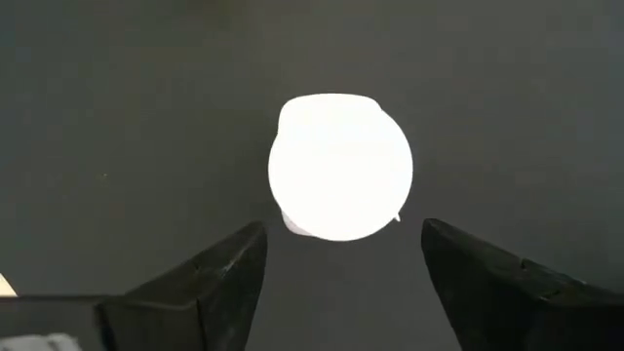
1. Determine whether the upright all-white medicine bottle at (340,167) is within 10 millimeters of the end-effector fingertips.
no
